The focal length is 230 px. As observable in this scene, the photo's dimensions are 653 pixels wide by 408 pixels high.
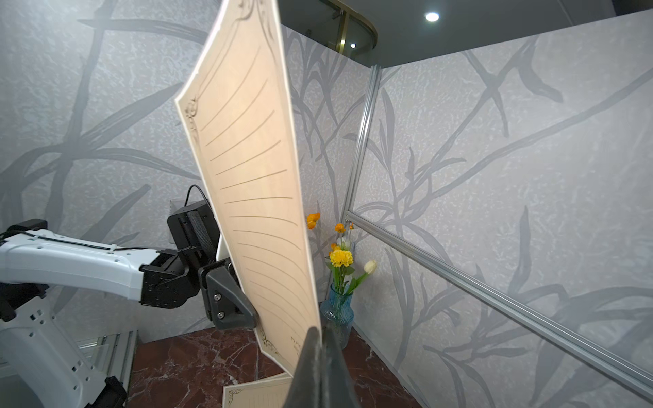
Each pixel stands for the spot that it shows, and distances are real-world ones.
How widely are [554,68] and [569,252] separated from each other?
35.6 centimetres

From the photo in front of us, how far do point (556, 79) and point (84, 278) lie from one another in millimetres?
902

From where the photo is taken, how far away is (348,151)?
3.052ft

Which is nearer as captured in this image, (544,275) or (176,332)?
(544,275)

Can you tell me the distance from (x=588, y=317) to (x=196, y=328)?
104.5cm

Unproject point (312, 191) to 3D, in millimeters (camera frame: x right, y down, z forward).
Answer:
(-25, -51, 900)

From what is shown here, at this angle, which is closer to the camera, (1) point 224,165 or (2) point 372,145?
(1) point 224,165

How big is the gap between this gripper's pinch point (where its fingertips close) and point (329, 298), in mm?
756

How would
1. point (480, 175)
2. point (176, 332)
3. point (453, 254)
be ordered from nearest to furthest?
point (480, 175)
point (453, 254)
point (176, 332)

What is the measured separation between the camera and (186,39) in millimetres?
585

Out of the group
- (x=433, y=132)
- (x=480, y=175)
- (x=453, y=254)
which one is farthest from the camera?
(x=433, y=132)

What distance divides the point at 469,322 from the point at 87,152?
3.426 ft

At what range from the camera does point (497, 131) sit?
22.23 inches

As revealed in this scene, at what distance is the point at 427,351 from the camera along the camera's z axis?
0.701m

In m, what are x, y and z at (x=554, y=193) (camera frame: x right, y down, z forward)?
(0.494, -0.022, 0.481)

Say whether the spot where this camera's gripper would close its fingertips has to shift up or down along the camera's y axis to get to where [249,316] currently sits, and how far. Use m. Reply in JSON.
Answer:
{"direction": "down", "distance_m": 0.052}

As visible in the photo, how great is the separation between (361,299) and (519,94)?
780 mm

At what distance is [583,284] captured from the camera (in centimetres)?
44.5

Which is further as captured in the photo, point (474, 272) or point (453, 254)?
point (453, 254)

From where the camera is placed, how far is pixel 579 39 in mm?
451

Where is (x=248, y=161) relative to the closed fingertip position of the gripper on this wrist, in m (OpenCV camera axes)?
(-0.038, -0.073, 0.028)

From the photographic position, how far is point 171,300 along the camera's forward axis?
0.340m

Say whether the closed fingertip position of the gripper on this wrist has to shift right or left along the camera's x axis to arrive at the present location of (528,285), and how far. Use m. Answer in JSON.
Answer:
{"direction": "right", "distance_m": 0.467}

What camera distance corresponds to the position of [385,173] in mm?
848

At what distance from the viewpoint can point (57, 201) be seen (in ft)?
1.804

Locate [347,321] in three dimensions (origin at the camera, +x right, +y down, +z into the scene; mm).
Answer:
(96, 370, 782)

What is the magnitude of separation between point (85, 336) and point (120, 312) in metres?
0.098
